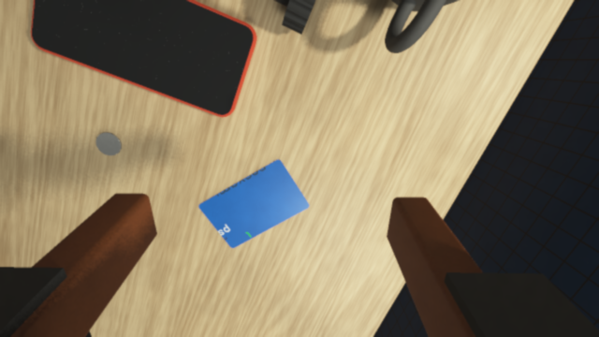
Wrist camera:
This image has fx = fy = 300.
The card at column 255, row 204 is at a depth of 27 cm.
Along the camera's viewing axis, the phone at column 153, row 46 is 21 cm out.
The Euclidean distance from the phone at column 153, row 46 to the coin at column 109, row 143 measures 9 cm.
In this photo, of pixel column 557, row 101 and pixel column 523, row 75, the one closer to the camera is pixel column 523, row 75.
